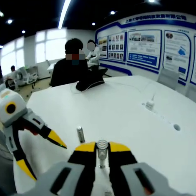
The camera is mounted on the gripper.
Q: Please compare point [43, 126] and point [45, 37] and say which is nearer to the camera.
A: Point [43, 126] sits closer.
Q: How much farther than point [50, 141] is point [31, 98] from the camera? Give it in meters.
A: It's 0.32 meters deeper.
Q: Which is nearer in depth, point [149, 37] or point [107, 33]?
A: That's point [149, 37].
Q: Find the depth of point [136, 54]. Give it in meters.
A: Maybe 2.17 meters.
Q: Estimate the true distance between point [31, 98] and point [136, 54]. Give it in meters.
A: ~2.63 meters
